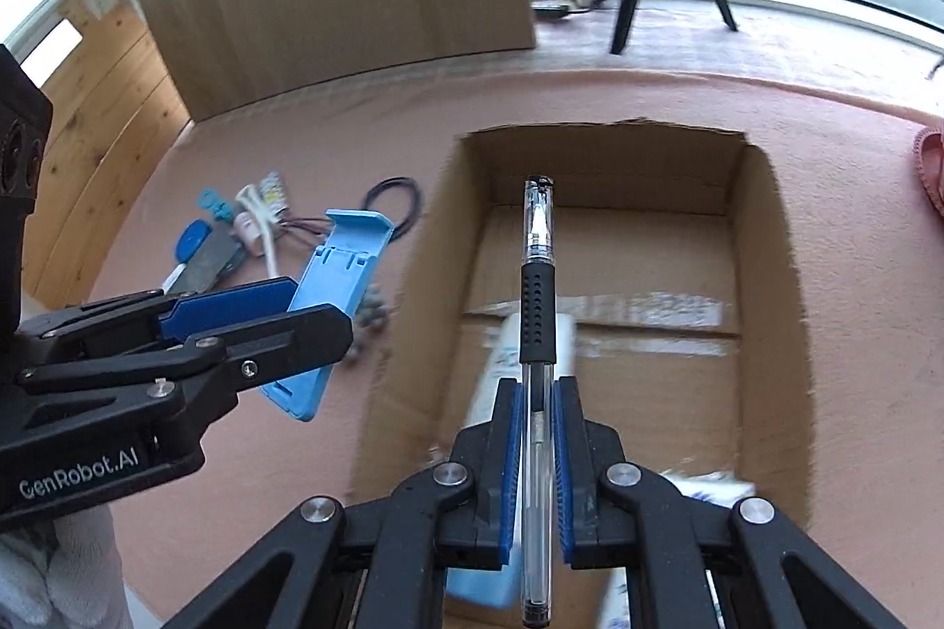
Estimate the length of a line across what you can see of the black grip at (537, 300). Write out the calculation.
True span: about 3.1 cm
Edge pixels: (537, 261), (537, 362)
Span in the image = 362 - 261 = 101 px
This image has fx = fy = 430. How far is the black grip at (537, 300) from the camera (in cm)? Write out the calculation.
Depth = focal length * true span / span in the image = 430 * 3.1 / 101 = 13.2 cm
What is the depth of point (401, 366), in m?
0.182
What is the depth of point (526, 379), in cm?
12.0
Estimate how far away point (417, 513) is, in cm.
6.5
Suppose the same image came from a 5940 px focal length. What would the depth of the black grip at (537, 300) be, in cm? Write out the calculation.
Depth = focal length * true span / span in the image = 5940 * 3.1 / 101 = 182.3 cm
